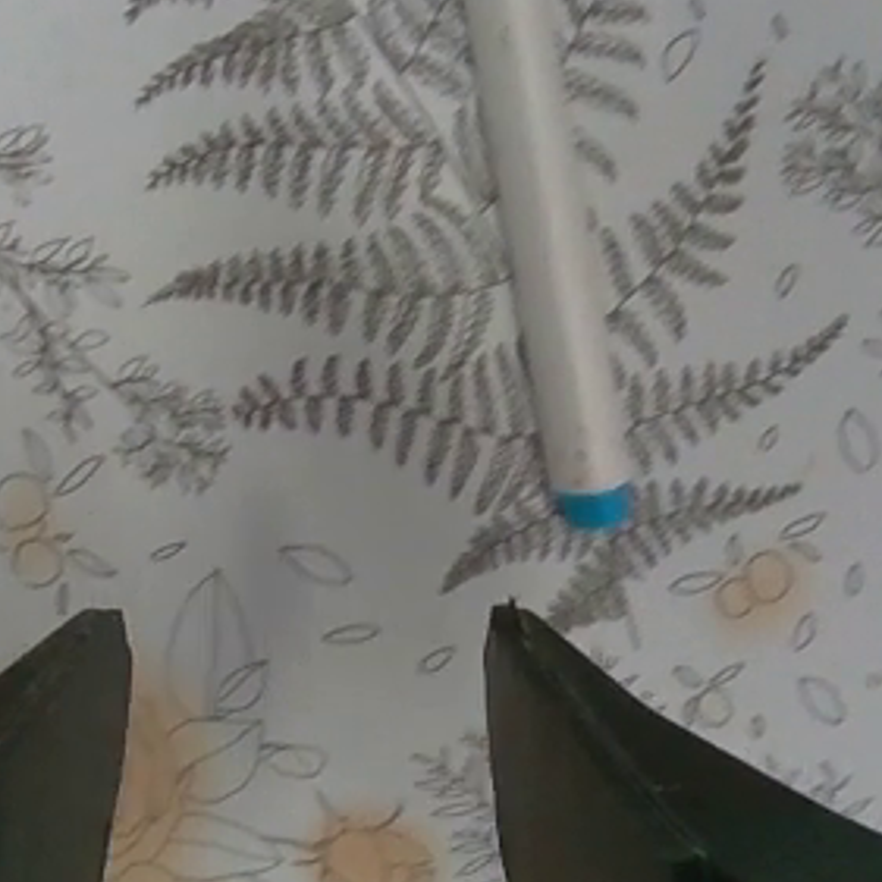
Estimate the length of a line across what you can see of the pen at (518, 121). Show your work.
Actual span ≈ 1.3 cm
Edge pixels: (482, 128), (565, 114)
Span in pixels = √((565 − 482)² + (128 − 114)²) = 84 px
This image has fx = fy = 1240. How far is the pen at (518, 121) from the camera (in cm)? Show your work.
Distance from the camera = focal length × actual span / span in pixels = 1240 × 1.3 / 84 = 19.2 cm
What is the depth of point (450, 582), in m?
0.206
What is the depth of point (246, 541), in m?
0.204
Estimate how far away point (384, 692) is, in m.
0.209
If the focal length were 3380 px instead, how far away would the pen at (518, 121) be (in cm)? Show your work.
Distance from the camera = focal length × actual span / span in pixels = 3380 × 1.3 / 84 = 52.3 cm
